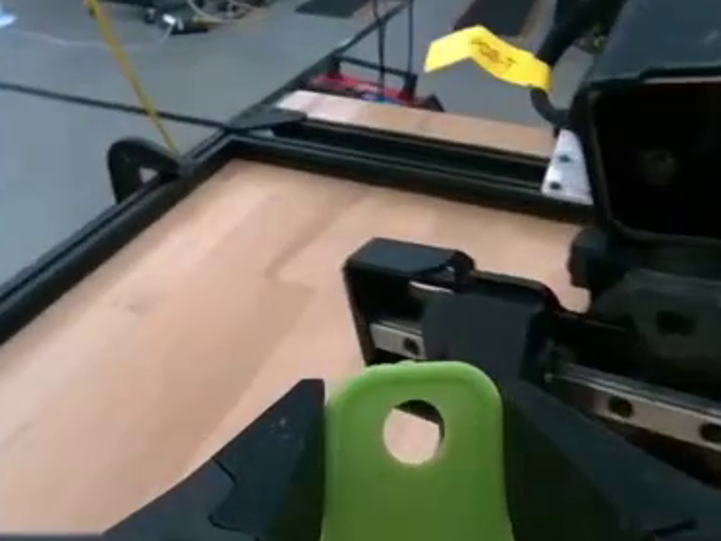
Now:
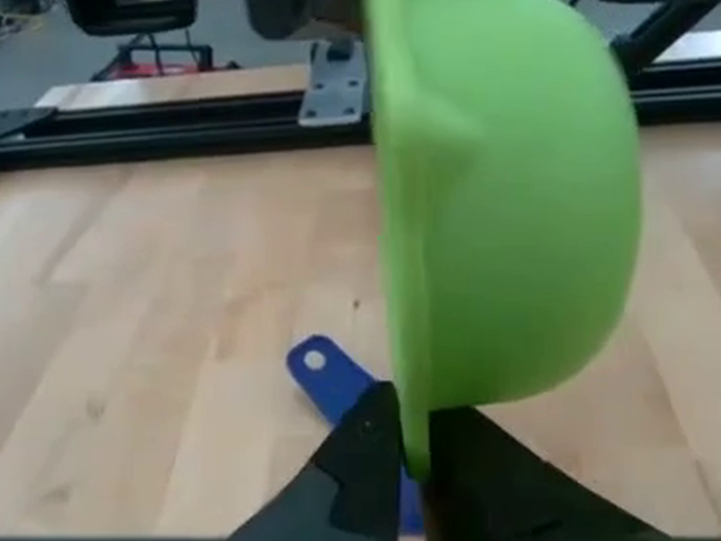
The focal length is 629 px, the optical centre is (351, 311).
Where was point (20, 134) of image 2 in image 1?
[269, 130]
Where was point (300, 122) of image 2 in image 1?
[543, 191]
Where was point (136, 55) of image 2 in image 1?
[344, 66]
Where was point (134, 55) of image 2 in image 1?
[342, 66]
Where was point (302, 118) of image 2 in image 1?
[546, 188]
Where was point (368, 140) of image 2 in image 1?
[606, 225]
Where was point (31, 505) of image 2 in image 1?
hidden
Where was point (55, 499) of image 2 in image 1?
hidden
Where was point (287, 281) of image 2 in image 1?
hidden
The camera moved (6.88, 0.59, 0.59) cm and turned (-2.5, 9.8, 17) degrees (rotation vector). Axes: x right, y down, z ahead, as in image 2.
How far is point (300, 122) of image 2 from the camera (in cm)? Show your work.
In image 1: (543, 191)
Lens distortion: small
With the camera's turn undone = (543, 191) rotated by (2.5, -9.8, -17) degrees = (387, 132)
Disparity in x = 387 - 300 = 87 px
Pixels from centre = 387 - 351 = 36 px
Depth = (focal length × move right - pixels from centre × move ahead) / disparity = (629 × 6.88 - 36 × 0.59) / 87 = (4327.52 - 21.24) / 87 = 4306.28 / 87 = 49.5 cm
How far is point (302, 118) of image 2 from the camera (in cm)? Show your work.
In image 1: (546, 188)
Lens distortion: small
With the camera's turn undone = (546, 188) rotated by (2.5, -9.8, -17) degrees = (389, 129)
Disparity in x = 389 - 302 = 87 px
Pixels from centre = 389 - 351 = 38 px
Depth = (focal length × move right - pixels from centre × move ahead) / disparity = (629 × 6.88 - 38 × 0.59) / 87 = (4327.52 - 22.42) / 87 = 4305.1 / 87 = 49.5 cm
